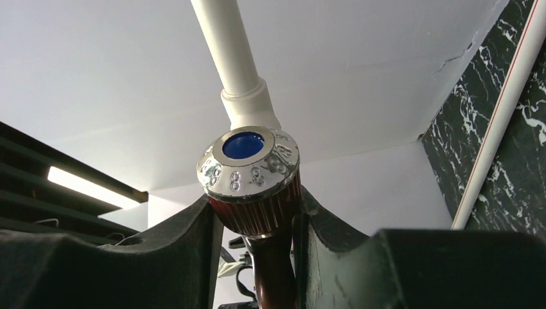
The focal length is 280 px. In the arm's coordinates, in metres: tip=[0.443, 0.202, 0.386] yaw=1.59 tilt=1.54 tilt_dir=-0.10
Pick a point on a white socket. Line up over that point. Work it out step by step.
White socket: at (248, 105)
Going straight down, the gripper lands: right of the image
Gap right in the image ≈ -0.017 m
Gap up in the image ≈ -0.057 m
Image right, in the arm's axes = (cos(yaw), sin(yaw)) = (cos(1.59), sin(1.59)) = (-0.019, 1.000)
Image up, in the arm's axes = (-sin(yaw), cos(yaw)) = (-1.000, -0.019)
Move = gap right × image right + gap up × image up = -0.017 × (-0.019, 1.000) + (-0.057) × (-1.000, -0.019) = (0.057, -0.016) m
Target = tip + move = (0.443, 0.202) + (0.057, -0.016) = (0.500, 0.186) m
Distance to move = √(0.057² + (-0.016)²) = 0.059 m
Lined up to begin with (within 0.02 m)? 0.059 ≥ 0.02, so no
